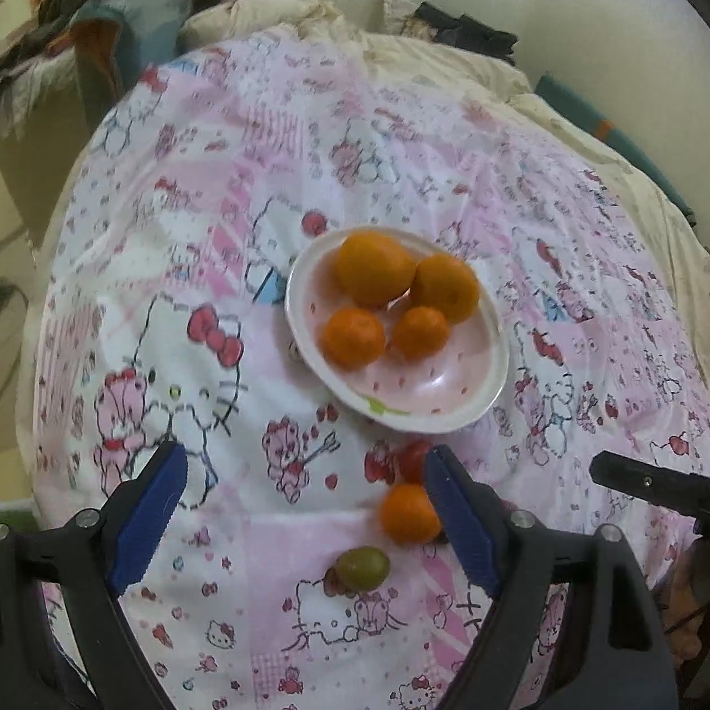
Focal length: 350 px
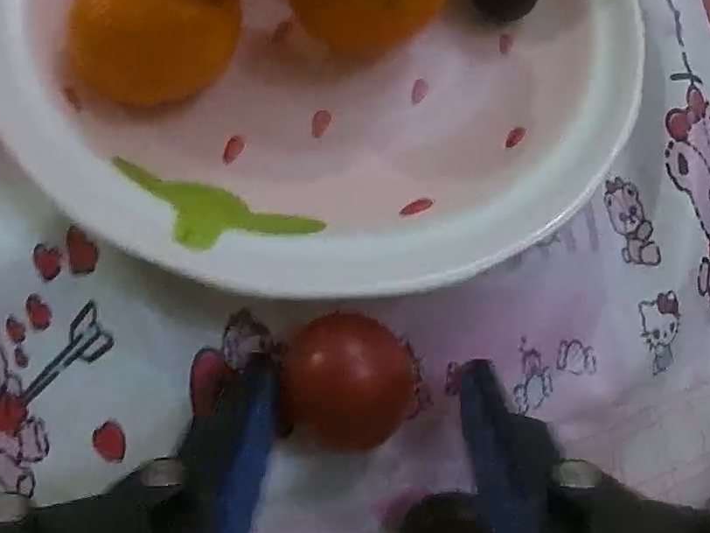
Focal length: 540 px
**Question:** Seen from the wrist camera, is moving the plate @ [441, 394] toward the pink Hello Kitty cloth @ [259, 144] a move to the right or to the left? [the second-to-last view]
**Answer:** left

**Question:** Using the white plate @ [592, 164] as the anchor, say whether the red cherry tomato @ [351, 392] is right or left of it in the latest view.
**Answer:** left

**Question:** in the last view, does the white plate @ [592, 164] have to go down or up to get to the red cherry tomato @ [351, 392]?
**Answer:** down

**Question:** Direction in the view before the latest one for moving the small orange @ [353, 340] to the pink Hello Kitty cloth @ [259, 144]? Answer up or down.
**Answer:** up

